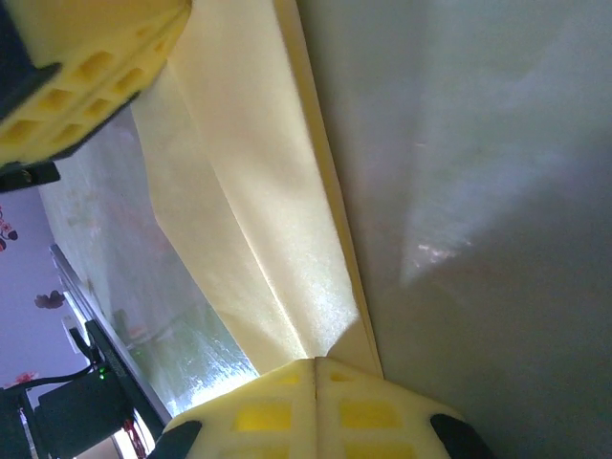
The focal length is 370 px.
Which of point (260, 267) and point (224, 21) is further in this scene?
point (260, 267)

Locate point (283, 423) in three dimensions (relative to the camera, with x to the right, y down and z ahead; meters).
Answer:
(-0.005, 0.036, 0.069)

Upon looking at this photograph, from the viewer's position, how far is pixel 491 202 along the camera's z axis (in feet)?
0.169

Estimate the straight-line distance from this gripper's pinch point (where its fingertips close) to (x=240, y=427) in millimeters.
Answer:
30

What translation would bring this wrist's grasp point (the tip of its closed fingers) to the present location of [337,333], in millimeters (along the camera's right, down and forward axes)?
(5, -13, -9)

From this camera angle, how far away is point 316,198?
0.243 ft

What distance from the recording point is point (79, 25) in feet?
0.231

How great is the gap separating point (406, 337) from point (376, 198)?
0.027 meters

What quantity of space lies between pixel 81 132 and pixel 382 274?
0.317 ft

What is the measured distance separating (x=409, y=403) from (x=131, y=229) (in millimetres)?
168

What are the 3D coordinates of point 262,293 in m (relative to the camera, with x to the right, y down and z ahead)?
(-0.013, 0.018, 0.106)

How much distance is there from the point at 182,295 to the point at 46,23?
0.378 ft

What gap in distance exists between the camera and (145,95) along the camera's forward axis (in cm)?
12.4

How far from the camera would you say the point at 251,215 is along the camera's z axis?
0.316 ft

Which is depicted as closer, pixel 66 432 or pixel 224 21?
pixel 224 21

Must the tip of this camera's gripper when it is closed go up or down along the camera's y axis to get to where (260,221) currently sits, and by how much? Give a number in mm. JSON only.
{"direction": "up", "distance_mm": 39}

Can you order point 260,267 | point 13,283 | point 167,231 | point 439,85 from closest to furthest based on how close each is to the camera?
1. point 439,85
2. point 260,267
3. point 167,231
4. point 13,283

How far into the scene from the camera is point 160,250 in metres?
0.166

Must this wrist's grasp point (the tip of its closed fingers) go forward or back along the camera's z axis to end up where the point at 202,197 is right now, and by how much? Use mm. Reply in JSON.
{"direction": "forward", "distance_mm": 24}

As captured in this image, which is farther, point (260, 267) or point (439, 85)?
point (260, 267)

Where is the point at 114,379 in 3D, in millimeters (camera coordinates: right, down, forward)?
(-181, 139, 344)

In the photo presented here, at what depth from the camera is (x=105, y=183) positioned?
205 millimetres

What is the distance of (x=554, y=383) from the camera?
0.052 metres

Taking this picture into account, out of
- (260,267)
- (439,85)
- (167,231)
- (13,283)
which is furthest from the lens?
(13,283)

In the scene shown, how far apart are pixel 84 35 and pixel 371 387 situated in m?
0.089

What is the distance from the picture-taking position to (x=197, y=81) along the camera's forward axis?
0.317ft
